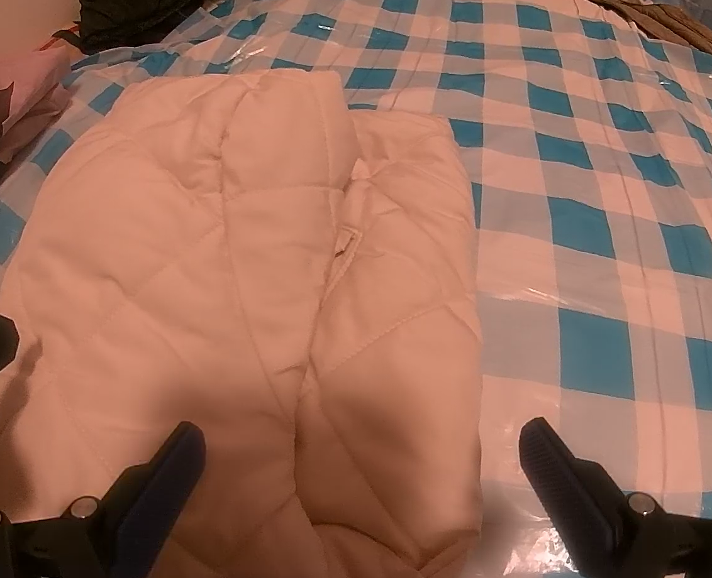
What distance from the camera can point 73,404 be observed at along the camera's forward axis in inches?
4.24

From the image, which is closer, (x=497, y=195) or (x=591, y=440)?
(x=591, y=440)

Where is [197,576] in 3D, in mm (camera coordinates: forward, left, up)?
(87, 50, -87)

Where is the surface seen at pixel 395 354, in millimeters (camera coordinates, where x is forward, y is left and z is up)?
(148, -15, -25)

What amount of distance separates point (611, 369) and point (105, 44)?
0.815 meters

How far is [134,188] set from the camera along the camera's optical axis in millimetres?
146

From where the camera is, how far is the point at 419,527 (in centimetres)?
11.8

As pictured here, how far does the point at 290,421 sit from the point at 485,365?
0.122m

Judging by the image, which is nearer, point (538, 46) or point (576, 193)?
point (576, 193)

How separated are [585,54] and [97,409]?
0.669 meters

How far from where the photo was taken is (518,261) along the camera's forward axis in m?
0.249

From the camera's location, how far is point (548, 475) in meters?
0.082

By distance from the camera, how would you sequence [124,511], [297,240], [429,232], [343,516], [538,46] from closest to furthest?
[124,511] → [343,516] → [297,240] → [429,232] → [538,46]

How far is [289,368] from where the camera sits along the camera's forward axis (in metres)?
0.141

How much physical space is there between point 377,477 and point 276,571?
0.168 feet

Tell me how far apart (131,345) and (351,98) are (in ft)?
1.248

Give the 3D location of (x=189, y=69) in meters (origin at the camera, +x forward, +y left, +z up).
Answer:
(0.461, 0.244, 0.327)

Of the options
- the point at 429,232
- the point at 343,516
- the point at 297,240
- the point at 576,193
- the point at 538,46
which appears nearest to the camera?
the point at 343,516

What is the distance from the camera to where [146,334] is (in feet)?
0.411

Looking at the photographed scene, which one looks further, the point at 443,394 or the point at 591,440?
the point at 591,440

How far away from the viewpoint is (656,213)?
266 millimetres

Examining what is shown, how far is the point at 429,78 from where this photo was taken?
424 millimetres

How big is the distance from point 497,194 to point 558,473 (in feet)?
0.839
